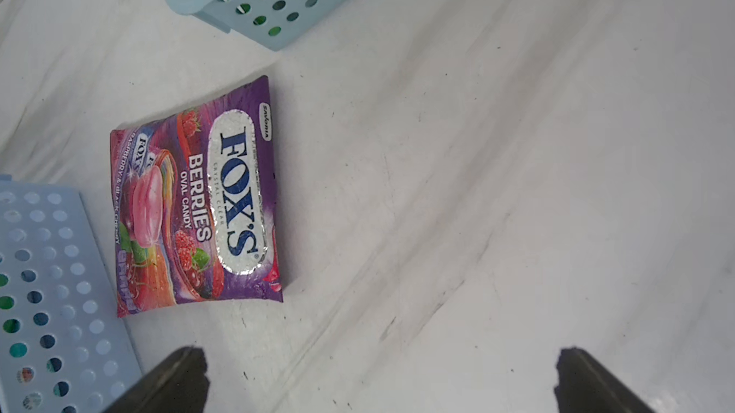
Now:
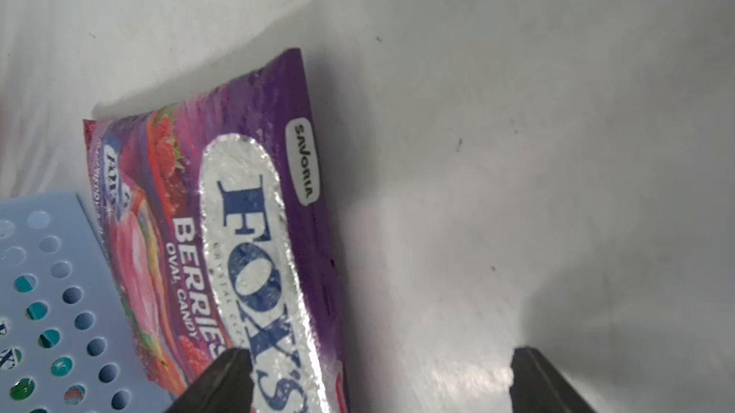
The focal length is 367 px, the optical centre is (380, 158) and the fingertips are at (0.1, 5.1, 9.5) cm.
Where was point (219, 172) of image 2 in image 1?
[222, 129]
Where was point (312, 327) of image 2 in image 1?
[263, 198]
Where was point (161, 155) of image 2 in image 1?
[186, 127]
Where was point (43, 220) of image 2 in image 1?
[57, 199]
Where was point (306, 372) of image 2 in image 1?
[257, 224]
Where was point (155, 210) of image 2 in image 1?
[177, 156]
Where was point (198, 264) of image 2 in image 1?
[202, 177]
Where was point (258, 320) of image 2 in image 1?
[233, 199]
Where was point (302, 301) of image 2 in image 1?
[259, 184]
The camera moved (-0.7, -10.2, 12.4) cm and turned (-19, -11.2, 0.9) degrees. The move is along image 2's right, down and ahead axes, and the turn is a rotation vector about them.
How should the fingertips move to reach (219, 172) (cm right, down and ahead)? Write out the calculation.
Same point in image 1: (222, 129)
Lens distortion: small
Corrected for the turn = (222, 129) rotated by (19, 11.2, -0.9) degrees = (291, 6)
Shift in y = 6 - 172 = -166 px
Pixels from centre = 6 - 158 = -152 px
Depth = (focal length × move down - pixels from centre × move ahead) / shift = (367 × (-10.2) - (-152) × 12.4) / (-166) = (-3743.4 - (-1884.8)) / (-166) = -1858.6 / (-166) = 11.2 cm
Right of the camera = (x - centre x) × depth / focal length = (219 - 380) × 11.2 / 367 = -4.9 cm
Down from the camera = (y - centre y) × depth / focal length = (172 - 158) × 11.2 / 367 = 0.4 cm
From the fingertips = (right, down, depth) - fingertips = (-4.9, 0.4, 11.2) - (0.1, 5.1, 9.5) = (-5.0, -4.7, 1.7) cm
Would the fingertips close on that exact spot? no
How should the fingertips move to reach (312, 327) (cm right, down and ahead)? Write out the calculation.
Same point in image 1: (263, 198)
Lens distortion: small
Corrected for the turn = (263, 198) rotated by (19, 11.2, -0.9) degrees = (337, 77)
Shift in y = 77 - 327 = -250 px
Pixels from centre = 77 - 158 = -81 px
Depth = (focal length × move down - pixels from centre × move ahead) / shift = (367 × (-10.2) - (-81) × 12.4) / (-250) = (-3743.4 - (-1004.4)) / (-250) = -2739 / (-250) = 11.0 cm
Right of the camera ≈ -2.0 cm
Down from the camera ≈ 4.7 cm
From the fingertips = (right, down, depth) - fingertips = (-2.0, 4.7, 11.0) - (0.1, 5.1, 9.5) = (-2.1, -0.4, 1.5) cm
Would the fingertips close on that exact spot? maybe
